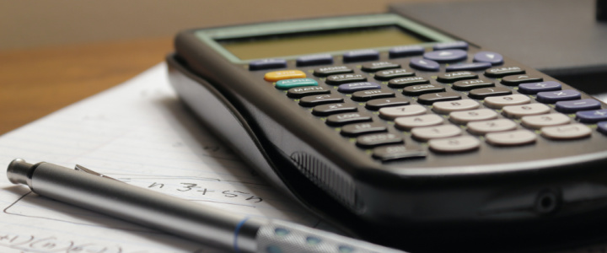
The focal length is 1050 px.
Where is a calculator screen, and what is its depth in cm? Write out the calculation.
Position in the image: (320, 42)
Endpoints: (221, 45), (433, 40)
Apparent size = sqrt((433 - 221)^2 + (45 - 40)^2) = 212 px
Physical size: about 5.9 cm
Depth = focal length * physical size / apparent size = 1050 * 5.9 / 212 = 29.2 cm
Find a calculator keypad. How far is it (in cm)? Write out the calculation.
Position in the image: (437, 100)
Endpoints: (265, 78), (606, 115)
Apparent size = sqrt((606 - 265)^2 + (115 - 78)^2) = 343 px
Physical size: about 7.3 cm
Depth = focal length * physical size / apparent size = 1050 * 7.3 / 343 = 22.3 cm
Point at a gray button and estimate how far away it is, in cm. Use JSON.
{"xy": [511, 137], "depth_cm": 20.2}
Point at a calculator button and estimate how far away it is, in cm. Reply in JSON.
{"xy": [397, 153], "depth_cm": 19.6}
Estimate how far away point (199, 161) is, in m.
0.26
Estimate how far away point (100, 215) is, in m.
0.22
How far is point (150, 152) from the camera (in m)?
0.26
